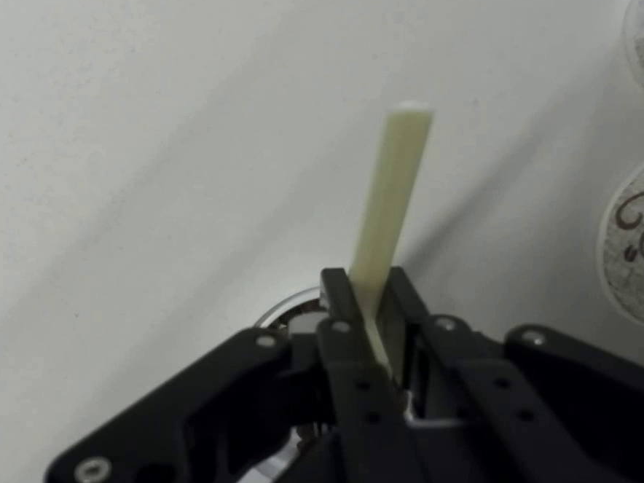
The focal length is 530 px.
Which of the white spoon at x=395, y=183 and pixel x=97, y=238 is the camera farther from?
I'd go with pixel x=97, y=238.
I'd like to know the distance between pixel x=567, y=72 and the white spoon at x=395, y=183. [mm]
Just about 138 millimeters.
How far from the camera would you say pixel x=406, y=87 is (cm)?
Roughly 22.3 centimeters.
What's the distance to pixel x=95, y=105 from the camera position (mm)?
195 millimeters or so.
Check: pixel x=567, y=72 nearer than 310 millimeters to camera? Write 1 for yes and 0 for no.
1
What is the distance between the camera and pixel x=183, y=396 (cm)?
Close to 9.9 centimeters.
